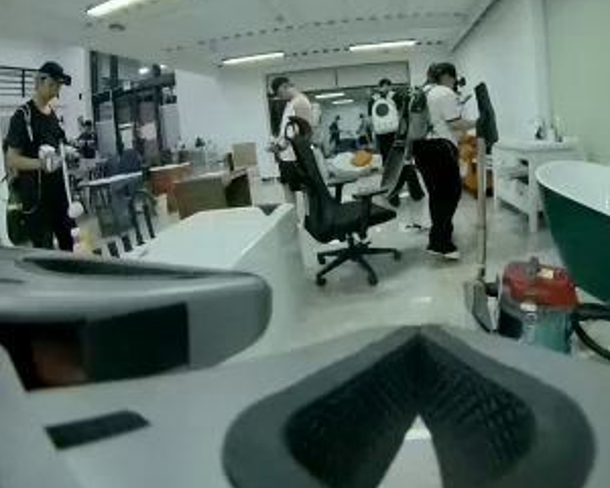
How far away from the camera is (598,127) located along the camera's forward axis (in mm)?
1601

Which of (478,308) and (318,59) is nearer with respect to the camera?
(478,308)

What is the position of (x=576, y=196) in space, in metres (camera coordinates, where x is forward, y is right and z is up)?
(1.501, 1.778, 0.240)

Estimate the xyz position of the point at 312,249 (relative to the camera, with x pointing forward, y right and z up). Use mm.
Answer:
(2805, 60, -46)

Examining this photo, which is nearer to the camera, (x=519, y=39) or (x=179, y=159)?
(x=519, y=39)

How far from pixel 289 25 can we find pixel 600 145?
4.90 metres

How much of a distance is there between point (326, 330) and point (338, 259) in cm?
64.2

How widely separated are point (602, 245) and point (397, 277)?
4.288ft

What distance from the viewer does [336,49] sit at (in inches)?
183.34

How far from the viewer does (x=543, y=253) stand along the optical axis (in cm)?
180.6

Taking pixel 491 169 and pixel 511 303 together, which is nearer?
pixel 511 303

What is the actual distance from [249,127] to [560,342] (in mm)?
5605

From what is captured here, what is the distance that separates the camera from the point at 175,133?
583.4cm

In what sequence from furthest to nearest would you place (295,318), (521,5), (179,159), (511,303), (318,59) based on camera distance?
1. (179,159)
2. (318,59)
3. (521,5)
4. (295,318)
5. (511,303)

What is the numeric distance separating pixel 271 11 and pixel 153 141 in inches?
133.62

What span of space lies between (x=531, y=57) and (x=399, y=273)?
271.1 centimetres

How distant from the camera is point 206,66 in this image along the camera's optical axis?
5.04 meters

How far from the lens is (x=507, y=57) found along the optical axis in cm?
275.7

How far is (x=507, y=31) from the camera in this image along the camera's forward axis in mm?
2596

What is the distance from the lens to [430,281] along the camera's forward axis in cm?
192.3

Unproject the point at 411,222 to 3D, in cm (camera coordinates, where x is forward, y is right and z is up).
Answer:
(302.0, 106.7, 19.4)

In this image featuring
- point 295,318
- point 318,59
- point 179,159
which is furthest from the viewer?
point 179,159

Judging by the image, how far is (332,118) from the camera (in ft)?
17.04
